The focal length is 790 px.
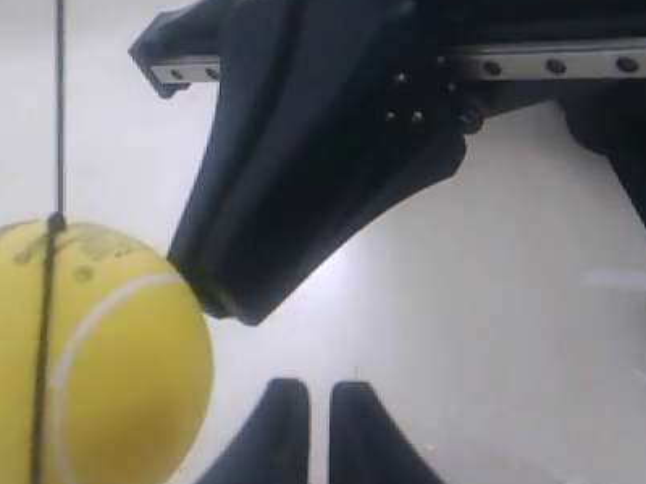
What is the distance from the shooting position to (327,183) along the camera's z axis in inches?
6.98

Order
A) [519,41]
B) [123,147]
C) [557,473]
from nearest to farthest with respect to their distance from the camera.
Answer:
1. [519,41]
2. [557,473]
3. [123,147]

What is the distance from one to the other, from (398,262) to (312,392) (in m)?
0.389

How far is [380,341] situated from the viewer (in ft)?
1.390

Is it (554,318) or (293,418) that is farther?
(554,318)

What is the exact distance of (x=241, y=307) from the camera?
0.566ft

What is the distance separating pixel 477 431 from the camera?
1.209 feet

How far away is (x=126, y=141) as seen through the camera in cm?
62.5

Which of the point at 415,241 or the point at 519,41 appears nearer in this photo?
the point at 519,41

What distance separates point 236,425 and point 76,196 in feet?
0.815

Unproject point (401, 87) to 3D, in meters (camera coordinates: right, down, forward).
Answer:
(0.018, -0.035, 0.181)

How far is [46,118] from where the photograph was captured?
65.3 cm

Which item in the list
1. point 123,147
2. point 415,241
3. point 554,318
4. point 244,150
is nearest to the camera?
point 244,150

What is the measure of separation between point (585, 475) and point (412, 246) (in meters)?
0.201

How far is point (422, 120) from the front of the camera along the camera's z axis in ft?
0.621

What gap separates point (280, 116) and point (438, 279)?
323 millimetres

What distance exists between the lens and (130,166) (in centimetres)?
58.6

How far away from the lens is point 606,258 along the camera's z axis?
1.695 feet

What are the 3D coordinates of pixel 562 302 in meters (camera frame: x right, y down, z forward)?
(0.142, 0.036, 0.468)

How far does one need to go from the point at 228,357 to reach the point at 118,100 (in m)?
0.371

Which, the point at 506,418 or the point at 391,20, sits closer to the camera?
the point at 391,20

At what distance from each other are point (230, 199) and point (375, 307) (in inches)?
11.50

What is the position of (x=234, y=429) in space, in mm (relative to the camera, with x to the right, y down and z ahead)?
(-40, 85, 359)
